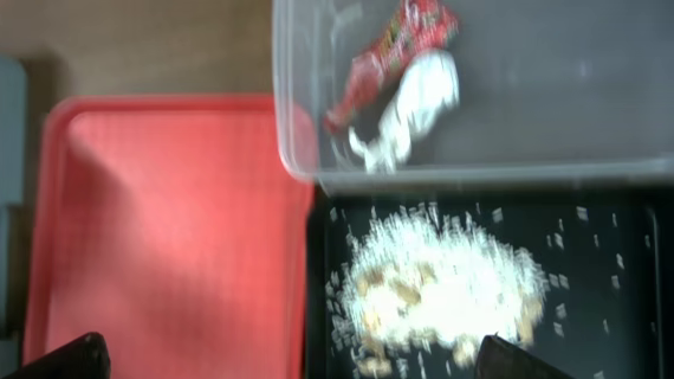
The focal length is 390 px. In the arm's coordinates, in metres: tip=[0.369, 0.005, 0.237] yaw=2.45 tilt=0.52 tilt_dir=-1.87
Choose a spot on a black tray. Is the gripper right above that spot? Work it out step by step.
Black tray: at (624, 353)
Going straight down, the gripper lands at: (353, 265)
Gap right in the image ≈ 0.202 m
Gap up in the image ≈ -0.060 m
Image right, in the arm's axes = (cos(yaw), sin(yaw)) = (cos(2.45), sin(2.45)) = (-0.770, 0.638)
Image up, in the arm's axes = (-sin(yaw), cos(yaw)) = (-0.638, -0.770)
Move = gap right · image right + gap up · image up = 0.202 · (-0.770, 0.638) + (-0.060) · (-0.638, -0.770) = (-0.117, 0.175) m
New position = tip + move = (0.369, 0.005) + (-0.117, 0.175) = (0.252, 0.180) m
Distance to move = √((-0.117)² + 0.175²) = 0.211 m
Lined up (within 0.02 m)? 0.211 ≥ 0.02, so no
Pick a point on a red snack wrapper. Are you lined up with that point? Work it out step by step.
Red snack wrapper: at (422, 27)
Going straight down, the gripper lands at: (353, 265)
Gap right in the image ≈ 0.057 m
Gap up in the image ≈ 0.198 m
Image right, in the arm's axes = (cos(yaw), sin(yaw)) = (cos(2.45), sin(2.45)) = (-0.770, 0.638)
Image up, in the arm's axes = (-sin(yaw), cos(yaw)) = (-0.638, -0.770)
Move = gap right · image right + gap up · image up = 0.057 · (-0.770, 0.638) + 0.198 · (-0.638, -0.770) = (-0.170, -0.116) m
New position = tip + move = (0.369, 0.005) + (-0.170, -0.116) = (0.199, -0.111) m
Distance to move = √((-0.170)² + (-0.116)²) = 0.206 m
Lined up (within 0.02 m)? 0.206 ≥ 0.02, so no
